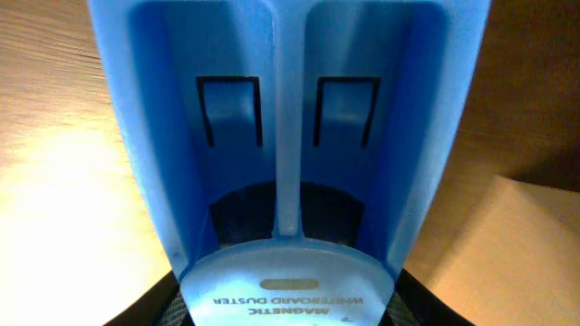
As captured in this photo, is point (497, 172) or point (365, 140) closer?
point (365, 140)

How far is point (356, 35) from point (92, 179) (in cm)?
11.5

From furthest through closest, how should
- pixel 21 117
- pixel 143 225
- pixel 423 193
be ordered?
pixel 143 225
pixel 21 117
pixel 423 193

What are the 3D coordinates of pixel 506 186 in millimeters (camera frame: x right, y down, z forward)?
(86, 9, 116)

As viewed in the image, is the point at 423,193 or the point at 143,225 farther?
the point at 143,225

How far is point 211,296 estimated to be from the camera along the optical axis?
0.227 ft

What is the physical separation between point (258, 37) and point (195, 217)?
45 mm

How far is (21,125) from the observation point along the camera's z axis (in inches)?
4.18

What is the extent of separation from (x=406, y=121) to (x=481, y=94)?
53 millimetres

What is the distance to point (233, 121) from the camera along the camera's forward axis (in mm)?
70

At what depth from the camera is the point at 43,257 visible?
0.469 feet

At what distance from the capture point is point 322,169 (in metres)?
0.077

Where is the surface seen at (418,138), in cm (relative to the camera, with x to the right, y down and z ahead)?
(2.6, -0.5, 6.0)

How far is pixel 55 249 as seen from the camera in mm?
140

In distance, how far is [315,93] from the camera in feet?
0.218

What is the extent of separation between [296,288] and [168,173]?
39mm

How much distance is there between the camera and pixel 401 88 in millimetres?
67

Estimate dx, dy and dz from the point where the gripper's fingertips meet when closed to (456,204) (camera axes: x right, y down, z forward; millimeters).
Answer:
(71, -17, 28)

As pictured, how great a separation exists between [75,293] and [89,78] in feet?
0.414

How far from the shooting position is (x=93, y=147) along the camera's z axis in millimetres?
111

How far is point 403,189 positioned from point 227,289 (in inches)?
1.82

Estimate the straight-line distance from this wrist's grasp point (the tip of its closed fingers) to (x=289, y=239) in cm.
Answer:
3.6

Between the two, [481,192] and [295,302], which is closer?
[295,302]

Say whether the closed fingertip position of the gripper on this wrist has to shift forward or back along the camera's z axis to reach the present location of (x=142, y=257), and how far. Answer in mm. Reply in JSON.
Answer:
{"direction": "forward", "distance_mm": 47}

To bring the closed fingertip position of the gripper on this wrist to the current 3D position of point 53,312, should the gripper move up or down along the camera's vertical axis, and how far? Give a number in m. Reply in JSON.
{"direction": "down", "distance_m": 0.052}

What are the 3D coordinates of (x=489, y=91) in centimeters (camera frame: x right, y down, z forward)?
(6.7, -2.4, 9.7)

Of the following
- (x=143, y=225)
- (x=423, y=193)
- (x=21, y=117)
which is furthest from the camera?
(x=143, y=225)
